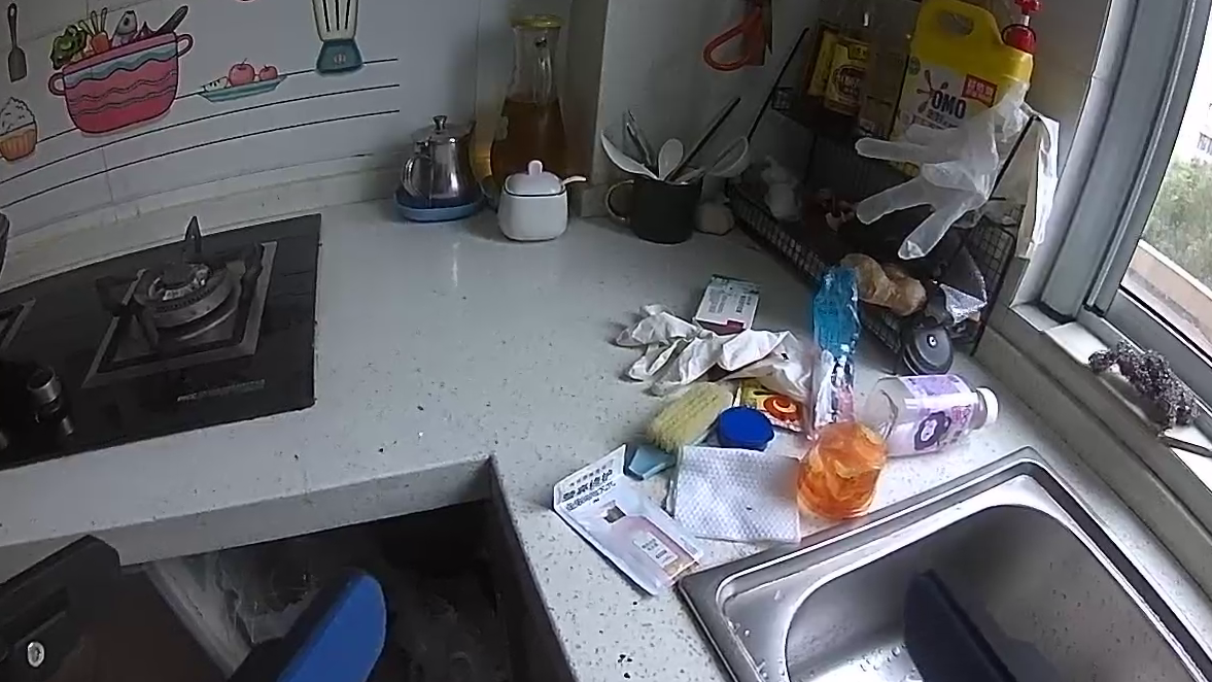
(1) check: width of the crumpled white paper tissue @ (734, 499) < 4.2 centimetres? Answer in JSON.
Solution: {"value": false}
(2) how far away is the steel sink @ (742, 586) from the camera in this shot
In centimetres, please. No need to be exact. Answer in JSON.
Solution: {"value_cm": 38}
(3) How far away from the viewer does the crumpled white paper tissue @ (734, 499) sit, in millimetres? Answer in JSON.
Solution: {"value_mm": 436}
